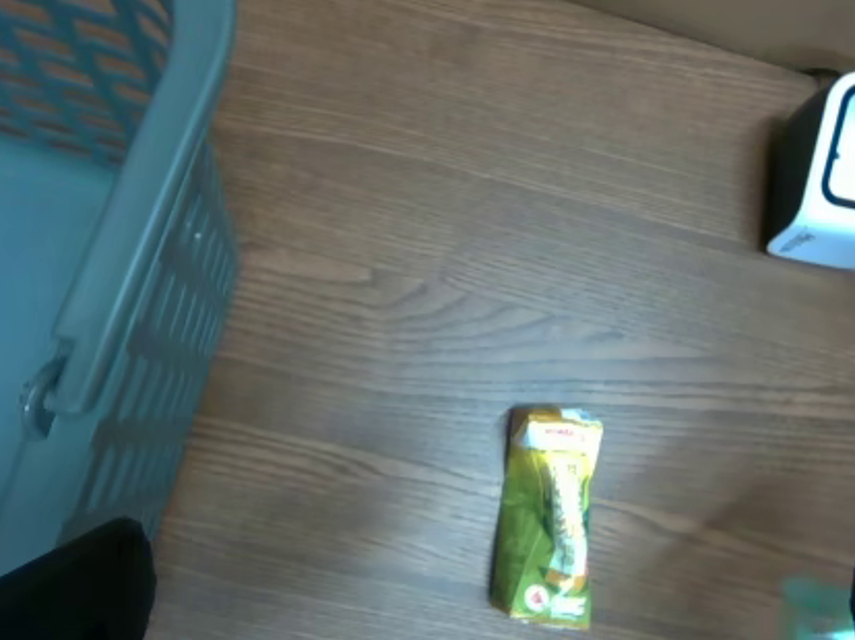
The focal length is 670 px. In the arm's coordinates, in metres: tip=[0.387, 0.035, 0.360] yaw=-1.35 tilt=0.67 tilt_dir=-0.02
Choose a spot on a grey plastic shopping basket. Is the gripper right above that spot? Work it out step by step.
Grey plastic shopping basket: pixel (32, 257)
Spot straight below the gripper: (387, 473)
Error right in the picture ≈ -0.230 m
Error up in the picture ≈ 0.134 m
Picture right, in the arm's axes = (cos(yaw), sin(yaw)) = (cos(-1.35), sin(-1.35)) = (0.219, -0.976)
Picture up, in the arm's axes = (-sin(yaw), cos(yaw)) = (0.976, 0.219)
Move = error right * picture right + error up * picture up = -0.230 * (0.219, -0.976) + 0.134 * (0.976, 0.219) = (0.080, 0.254) m
Goal = tip + move = (0.387, 0.035) + (0.080, 0.254) = (0.467, 0.289) m
Distance to move = sqrt(0.080^2 + 0.254^2) = 0.266 m
Lined up (within 0.02 m)? 0.266 >= 0.02, so no
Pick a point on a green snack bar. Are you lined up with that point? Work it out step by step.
Green snack bar: pixel (542, 548)
Spot straight below the gripper: (387, 473)
Error right in the picture ≈ 0.096 m
Error up in the picture ≈ -0.044 m
Picture right, in the arm's axes = (cos(yaw), sin(yaw)) = (cos(-1.35), sin(-1.35)) = (0.219, -0.976)
Picture up, in the arm's axes = (-sin(yaw), cos(yaw)) = (0.976, 0.219)
Move = error right * picture right + error up * picture up = 0.096 * (0.219, -0.976) + (-0.044) * (0.976, 0.219) = (-0.022, -0.103) m
Goal = tip + move = (0.387, 0.035) + (-0.022, -0.103) = (0.365, -0.068) m
Distance to move = sqrt((-0.022)^2 + (-0.103)^2) = 0.105 m
Lined up (within 0.02 m)? 0.105 >= 0.02, so no
